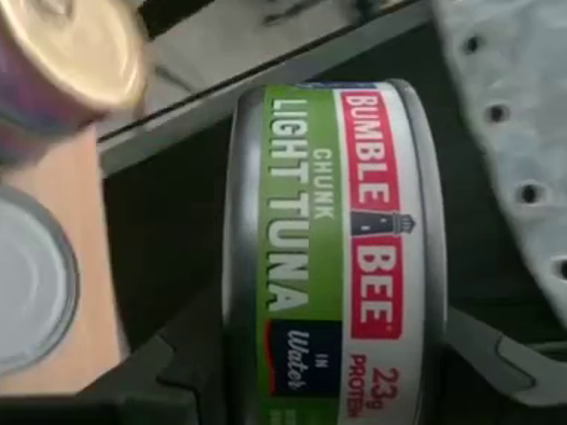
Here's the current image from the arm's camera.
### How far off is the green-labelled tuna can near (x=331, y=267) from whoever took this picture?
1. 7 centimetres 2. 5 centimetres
1

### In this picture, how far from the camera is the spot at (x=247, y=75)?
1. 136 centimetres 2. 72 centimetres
1

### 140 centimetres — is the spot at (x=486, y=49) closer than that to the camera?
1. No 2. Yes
2

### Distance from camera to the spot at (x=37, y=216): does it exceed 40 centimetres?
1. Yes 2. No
2

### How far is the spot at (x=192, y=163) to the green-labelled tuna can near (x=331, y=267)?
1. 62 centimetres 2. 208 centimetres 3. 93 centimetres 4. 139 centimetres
4

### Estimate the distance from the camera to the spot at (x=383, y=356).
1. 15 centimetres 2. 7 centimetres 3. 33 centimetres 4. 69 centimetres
2

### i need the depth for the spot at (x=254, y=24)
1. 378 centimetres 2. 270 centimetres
1

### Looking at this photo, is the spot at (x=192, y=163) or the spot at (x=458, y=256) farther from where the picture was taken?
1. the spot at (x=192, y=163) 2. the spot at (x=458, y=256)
1

